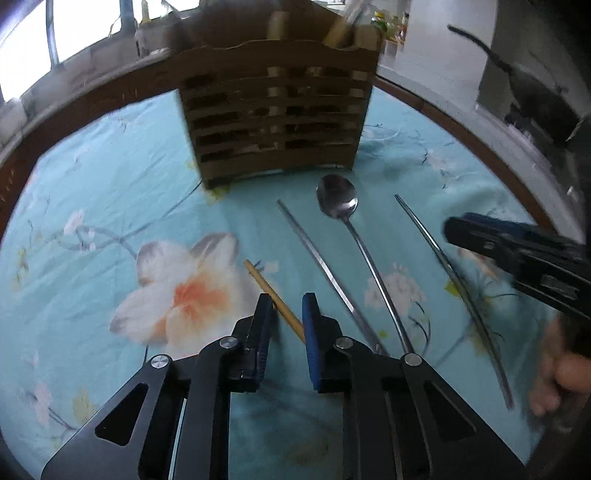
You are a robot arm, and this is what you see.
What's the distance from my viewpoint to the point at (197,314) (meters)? about 0.120m
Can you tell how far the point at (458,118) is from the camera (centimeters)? about 28.0cm
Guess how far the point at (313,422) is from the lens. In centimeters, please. about 8.9cm
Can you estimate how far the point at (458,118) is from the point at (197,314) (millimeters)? about 485mm
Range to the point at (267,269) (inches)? about 5.5in
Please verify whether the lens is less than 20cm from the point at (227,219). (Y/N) Y
